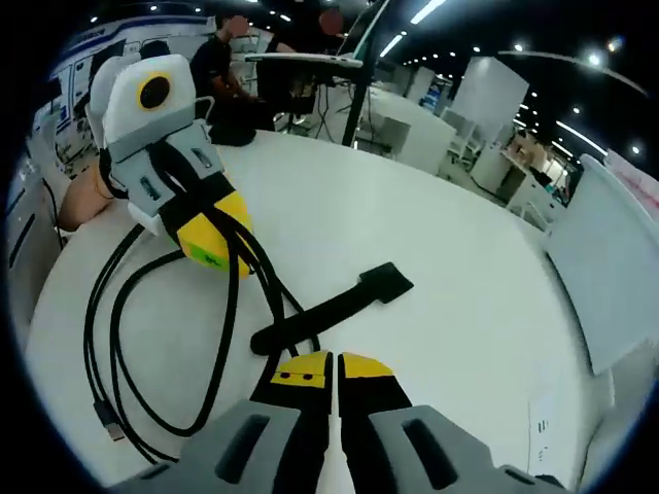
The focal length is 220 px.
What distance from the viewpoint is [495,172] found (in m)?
2.77

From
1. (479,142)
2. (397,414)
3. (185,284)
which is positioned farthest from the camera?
(479,142)

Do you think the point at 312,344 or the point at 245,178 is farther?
the point at 245,178

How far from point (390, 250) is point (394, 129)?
71.92 inches

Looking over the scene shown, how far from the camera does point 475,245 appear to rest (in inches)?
10.99

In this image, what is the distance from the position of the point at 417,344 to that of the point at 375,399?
0.357 ft

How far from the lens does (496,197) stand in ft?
9.97

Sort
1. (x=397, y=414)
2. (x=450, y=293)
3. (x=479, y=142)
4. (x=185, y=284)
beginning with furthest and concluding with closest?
(x=479, y=142)
(x=450, y=293)
(x=185, y=284)
(x=397, y=414)

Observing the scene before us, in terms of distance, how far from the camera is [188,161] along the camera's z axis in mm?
117

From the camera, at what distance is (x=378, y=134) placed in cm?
181.3

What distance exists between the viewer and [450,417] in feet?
0.37

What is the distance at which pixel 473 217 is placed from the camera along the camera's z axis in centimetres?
34.0

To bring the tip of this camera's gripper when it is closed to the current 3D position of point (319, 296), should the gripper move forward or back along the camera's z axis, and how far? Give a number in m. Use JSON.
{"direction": "forward", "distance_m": 0.040}

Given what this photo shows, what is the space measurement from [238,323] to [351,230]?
0.482 feet

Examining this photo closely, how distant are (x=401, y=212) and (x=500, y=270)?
0.18 metres

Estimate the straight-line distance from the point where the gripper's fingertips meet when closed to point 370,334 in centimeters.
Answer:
3.1

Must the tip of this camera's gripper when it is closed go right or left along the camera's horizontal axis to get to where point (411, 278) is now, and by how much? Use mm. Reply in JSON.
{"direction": "right", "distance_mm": 57}

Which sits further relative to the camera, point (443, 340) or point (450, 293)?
point (450, 293)

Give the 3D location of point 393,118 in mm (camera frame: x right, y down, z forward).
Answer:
(430, -1047, 1521)

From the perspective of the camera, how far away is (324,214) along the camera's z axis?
239 millimetres

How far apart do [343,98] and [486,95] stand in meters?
3.68

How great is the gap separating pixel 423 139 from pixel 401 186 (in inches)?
64.19

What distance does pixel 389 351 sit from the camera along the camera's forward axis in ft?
0.48

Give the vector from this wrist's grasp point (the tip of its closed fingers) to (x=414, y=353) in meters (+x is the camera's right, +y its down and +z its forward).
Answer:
(0.046, 0.028, 0.022)

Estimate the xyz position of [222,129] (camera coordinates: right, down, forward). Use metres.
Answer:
(-0.216, -0.216, 0.313)

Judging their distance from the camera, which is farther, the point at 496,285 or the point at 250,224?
the point at 496,285

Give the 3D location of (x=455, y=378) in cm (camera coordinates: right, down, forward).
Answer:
(9.4, 10.8, 13.8)
